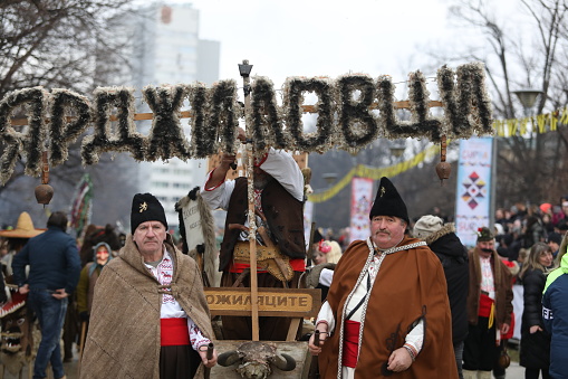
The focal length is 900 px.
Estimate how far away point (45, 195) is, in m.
7.45
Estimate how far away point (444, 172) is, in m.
7.15
